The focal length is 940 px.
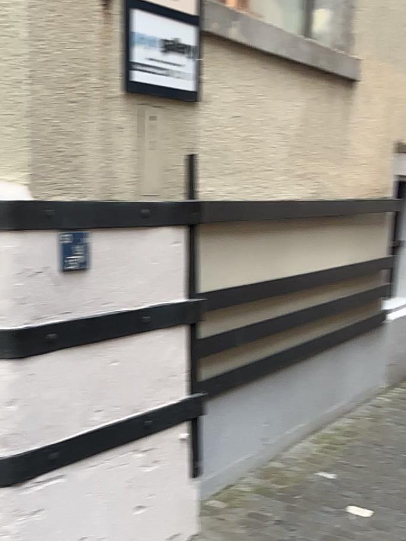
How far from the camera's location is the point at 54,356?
272 centimetres

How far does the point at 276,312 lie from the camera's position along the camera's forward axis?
4599 mm

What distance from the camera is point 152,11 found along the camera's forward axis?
3087 millimetres

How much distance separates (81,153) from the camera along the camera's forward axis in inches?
110

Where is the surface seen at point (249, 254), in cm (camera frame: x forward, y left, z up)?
(426, -21, 7)

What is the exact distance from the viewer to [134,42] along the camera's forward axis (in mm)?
3004

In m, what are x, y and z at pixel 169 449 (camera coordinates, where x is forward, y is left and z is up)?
(3.30, 0.12, -0.64)

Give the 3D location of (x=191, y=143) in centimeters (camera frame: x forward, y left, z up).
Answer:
(349, 4, 46)

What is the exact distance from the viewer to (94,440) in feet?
9.53

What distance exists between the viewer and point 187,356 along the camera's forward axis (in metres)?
3.37

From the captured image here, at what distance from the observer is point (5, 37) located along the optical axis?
8.56 feet

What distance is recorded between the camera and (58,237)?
2.70m
